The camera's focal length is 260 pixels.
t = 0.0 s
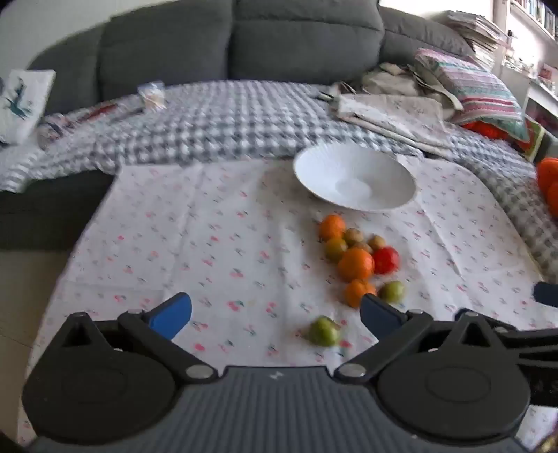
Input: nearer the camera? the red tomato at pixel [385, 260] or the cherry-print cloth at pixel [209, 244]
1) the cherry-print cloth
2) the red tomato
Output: 2) the red tomato
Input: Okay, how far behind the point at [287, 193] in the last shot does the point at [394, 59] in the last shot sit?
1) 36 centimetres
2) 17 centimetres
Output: 1) 36 centimetres
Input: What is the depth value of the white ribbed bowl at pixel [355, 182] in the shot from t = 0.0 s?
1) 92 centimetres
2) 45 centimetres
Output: 2) 45 centimetres
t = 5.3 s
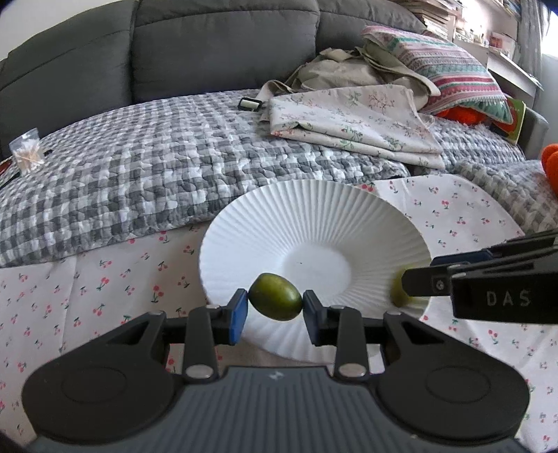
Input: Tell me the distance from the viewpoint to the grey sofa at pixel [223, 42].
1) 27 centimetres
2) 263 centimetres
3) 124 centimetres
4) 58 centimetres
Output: 4) 58 centimetres
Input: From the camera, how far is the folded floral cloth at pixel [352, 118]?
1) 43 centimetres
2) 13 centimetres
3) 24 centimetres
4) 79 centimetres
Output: 1) 43 centimetres
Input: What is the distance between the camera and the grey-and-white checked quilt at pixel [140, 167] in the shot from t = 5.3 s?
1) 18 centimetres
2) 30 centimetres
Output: 2) 30 centimetres
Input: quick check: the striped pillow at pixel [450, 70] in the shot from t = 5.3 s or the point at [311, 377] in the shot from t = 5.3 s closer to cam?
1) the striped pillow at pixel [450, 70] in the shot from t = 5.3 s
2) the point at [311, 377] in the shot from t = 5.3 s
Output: 2) the point at [311, 377] in the shot from t = 5.3 s
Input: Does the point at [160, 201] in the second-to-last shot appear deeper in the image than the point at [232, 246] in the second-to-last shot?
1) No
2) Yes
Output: 2) Yes
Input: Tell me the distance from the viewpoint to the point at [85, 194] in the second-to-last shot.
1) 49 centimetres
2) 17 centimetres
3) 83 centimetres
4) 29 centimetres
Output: 1) 49 centimetres
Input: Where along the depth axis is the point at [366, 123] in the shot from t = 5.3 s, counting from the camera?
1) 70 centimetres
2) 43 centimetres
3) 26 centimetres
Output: 2) 43 centimetres
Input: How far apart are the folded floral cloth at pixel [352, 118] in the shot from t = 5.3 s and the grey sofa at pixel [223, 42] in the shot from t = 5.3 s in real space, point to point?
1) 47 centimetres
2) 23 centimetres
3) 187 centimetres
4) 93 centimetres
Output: 1) 47 centimetres
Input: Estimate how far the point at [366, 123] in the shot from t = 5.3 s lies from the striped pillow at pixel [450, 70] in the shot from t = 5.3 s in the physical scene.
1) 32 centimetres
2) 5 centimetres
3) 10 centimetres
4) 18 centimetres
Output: 1) 32 centimetres
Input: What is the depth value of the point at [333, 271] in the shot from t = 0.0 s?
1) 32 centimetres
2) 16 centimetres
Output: 1) 32 centimetres
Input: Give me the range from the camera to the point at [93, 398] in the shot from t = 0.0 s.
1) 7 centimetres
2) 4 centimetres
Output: 2) 4 centimetres
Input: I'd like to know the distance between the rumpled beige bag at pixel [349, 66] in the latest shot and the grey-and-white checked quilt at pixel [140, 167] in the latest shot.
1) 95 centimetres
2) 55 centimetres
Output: 2) 55 centimetres
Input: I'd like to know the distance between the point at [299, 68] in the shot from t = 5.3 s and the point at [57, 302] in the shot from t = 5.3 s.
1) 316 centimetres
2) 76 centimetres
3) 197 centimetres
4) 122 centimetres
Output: 2) 76 centimetres
